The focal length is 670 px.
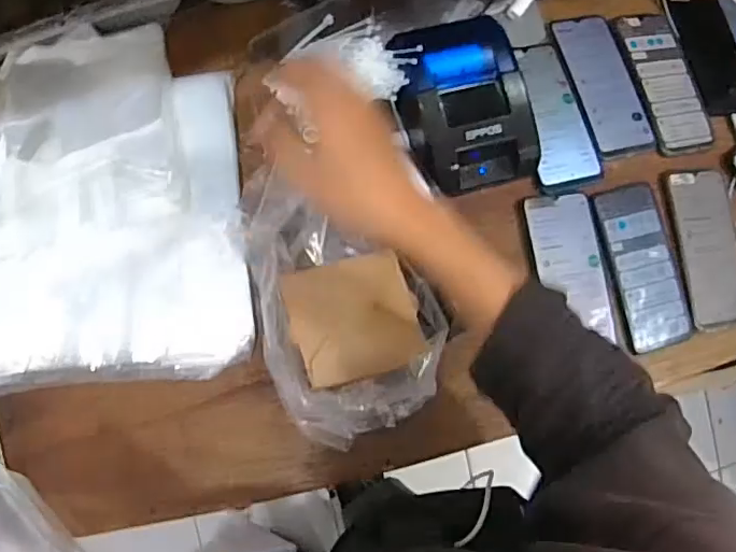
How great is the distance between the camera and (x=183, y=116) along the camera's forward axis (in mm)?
628

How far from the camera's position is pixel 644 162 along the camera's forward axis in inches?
25.94

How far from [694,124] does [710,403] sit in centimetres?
95.7

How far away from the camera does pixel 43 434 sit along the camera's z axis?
596mm

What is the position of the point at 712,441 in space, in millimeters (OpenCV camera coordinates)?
(802, 364, 1343)

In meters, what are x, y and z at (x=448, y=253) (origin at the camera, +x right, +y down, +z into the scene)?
(0.049, -0.014, 0.402)

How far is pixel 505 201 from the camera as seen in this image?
63.6 centimetres

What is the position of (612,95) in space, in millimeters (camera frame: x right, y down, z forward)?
(267, -195, 668)

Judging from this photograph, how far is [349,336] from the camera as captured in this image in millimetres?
539

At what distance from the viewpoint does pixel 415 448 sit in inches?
23.57

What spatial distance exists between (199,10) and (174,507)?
52.9 centimetres

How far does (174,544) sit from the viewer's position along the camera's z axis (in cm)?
53.5

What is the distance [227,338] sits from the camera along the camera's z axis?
2.000 feet

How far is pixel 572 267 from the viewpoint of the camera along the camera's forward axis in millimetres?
629
